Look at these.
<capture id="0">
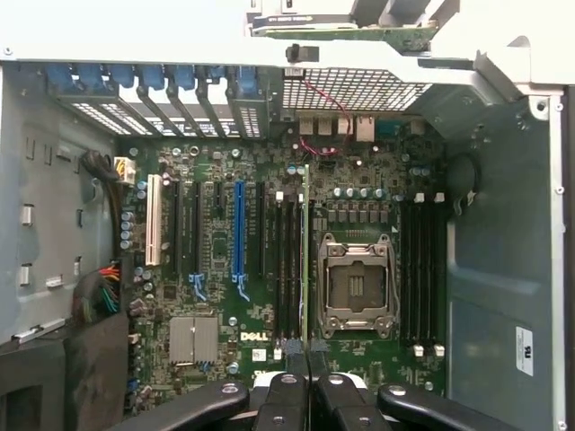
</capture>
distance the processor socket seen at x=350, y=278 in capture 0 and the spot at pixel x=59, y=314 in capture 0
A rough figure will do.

Approximately 25 centimeters

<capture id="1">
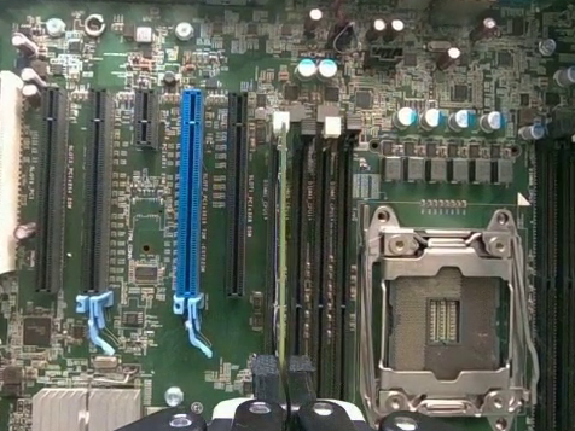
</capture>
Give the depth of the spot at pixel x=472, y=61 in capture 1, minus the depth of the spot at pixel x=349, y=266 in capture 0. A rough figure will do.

-12 centimeters

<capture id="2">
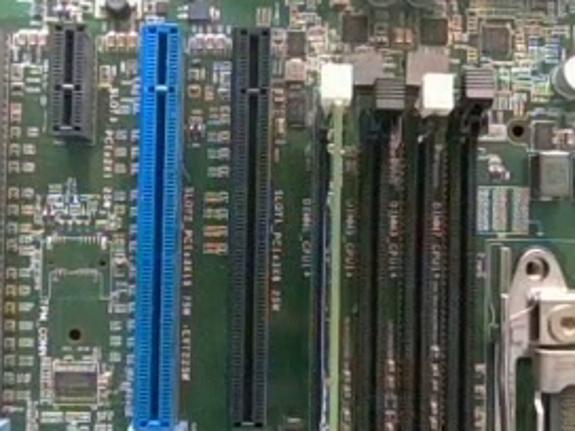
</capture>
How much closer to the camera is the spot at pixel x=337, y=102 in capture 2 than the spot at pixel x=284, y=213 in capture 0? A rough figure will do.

17 centimeters

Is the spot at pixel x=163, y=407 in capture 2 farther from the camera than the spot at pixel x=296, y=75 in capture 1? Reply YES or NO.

NO

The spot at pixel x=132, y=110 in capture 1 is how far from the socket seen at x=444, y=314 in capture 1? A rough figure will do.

Approximately 17 centimeters

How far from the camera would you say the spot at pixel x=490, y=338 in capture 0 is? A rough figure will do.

Approximately 28 centimeters

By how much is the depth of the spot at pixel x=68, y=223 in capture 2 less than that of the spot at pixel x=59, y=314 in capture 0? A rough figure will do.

6 centimeters

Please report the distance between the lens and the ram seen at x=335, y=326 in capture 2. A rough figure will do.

Approximately 19 centimeters

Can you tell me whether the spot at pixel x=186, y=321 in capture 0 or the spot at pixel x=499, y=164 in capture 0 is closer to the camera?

The spot at pixel x=499, y=164 in capture 0

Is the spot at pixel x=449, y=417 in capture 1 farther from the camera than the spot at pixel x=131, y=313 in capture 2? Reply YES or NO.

YES

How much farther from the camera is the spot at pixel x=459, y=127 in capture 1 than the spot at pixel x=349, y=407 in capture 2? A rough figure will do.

3 centimeters

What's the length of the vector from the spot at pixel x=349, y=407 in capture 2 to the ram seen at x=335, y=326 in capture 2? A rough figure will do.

Approximately 2 centimeters

